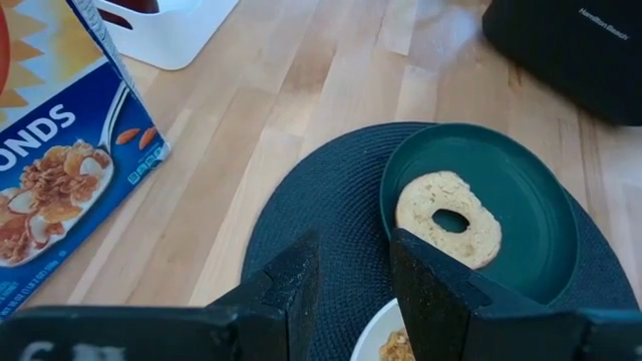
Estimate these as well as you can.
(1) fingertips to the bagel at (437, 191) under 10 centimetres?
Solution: No
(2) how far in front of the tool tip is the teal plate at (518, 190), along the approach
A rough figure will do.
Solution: 23 centimetres
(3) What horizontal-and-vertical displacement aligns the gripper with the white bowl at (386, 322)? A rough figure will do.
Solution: Right by 4 centimetres, down by 12 centimetres
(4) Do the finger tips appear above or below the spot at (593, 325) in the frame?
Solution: Above
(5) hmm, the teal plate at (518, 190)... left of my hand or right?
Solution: Right
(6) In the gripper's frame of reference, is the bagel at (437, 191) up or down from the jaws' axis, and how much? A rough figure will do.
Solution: Down by 6 centimetres
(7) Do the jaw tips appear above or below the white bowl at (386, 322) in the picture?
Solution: Above
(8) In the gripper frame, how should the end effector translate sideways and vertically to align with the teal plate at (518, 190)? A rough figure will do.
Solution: Right by 20 centimetres, down by 7 centimetres
